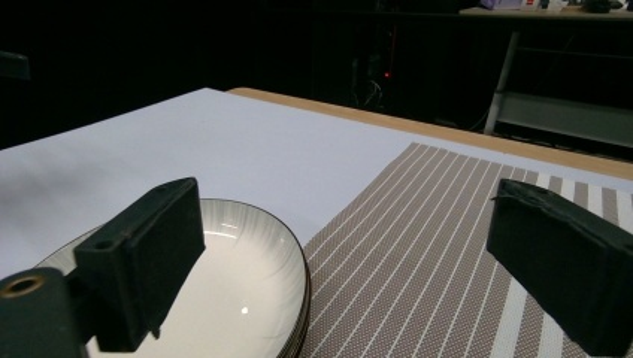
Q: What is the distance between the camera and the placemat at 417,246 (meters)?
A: About 0.272 meters from the camera.
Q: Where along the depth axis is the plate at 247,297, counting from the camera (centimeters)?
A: 21.9 centimeters or so.
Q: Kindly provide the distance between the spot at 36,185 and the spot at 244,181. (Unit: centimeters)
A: Around 24.0 centimeters, point to point.
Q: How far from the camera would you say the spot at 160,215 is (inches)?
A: 2.8 inches or so.
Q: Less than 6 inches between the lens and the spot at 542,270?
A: Yes.
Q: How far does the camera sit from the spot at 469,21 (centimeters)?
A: 99.3 centimeters or so.
